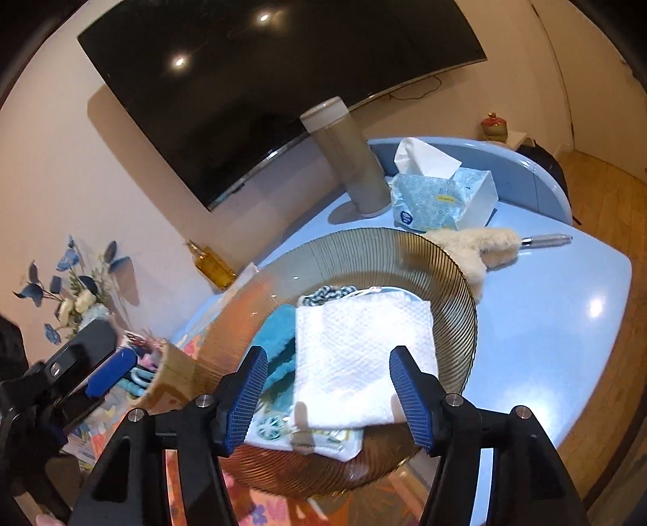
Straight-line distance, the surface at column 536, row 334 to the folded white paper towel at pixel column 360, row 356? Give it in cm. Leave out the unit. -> 16.1
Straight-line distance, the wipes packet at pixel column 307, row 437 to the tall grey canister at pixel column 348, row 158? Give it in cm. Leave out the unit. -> 35.4
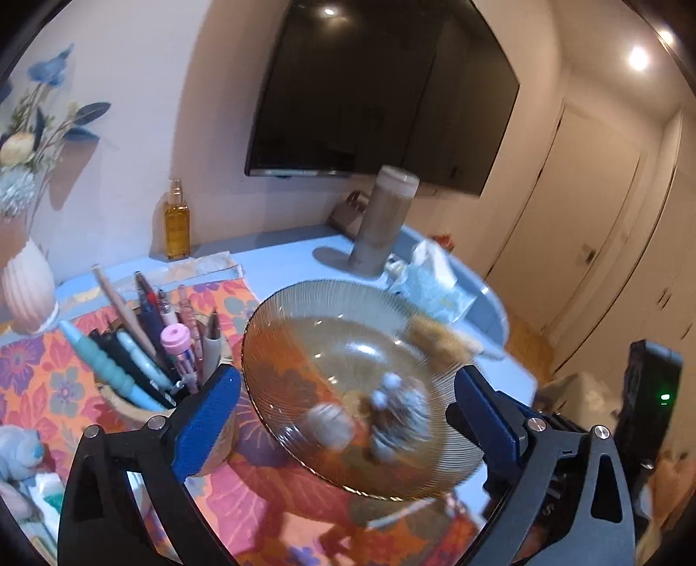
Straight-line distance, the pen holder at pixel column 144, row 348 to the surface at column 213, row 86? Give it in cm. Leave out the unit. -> 37.0
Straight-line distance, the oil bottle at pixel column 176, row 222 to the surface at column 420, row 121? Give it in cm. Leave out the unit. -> 50.8
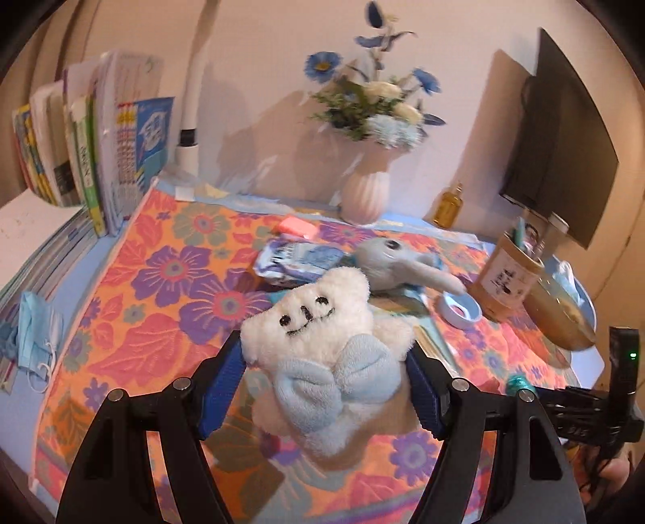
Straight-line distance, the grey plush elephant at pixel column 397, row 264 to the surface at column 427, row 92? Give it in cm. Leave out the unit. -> 38.4
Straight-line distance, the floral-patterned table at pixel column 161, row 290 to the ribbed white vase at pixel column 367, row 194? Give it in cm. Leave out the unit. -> 35.8
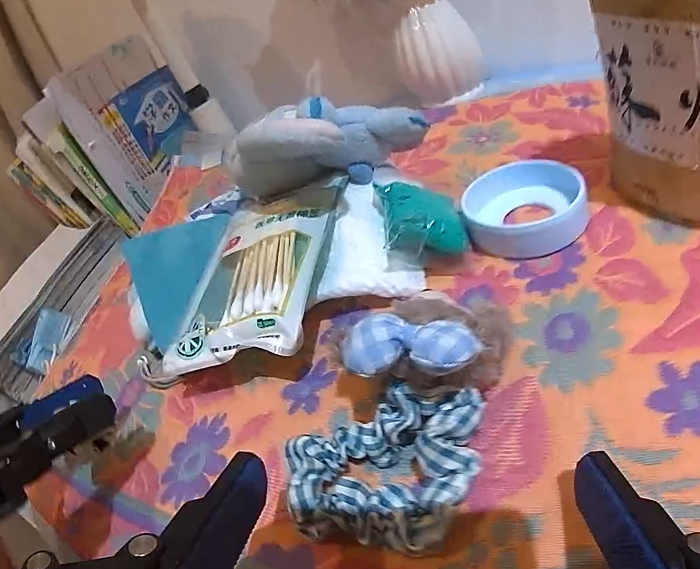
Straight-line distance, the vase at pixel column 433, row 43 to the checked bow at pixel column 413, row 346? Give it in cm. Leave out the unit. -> 35.6
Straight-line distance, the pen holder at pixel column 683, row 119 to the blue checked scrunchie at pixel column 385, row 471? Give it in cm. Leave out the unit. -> 19.4
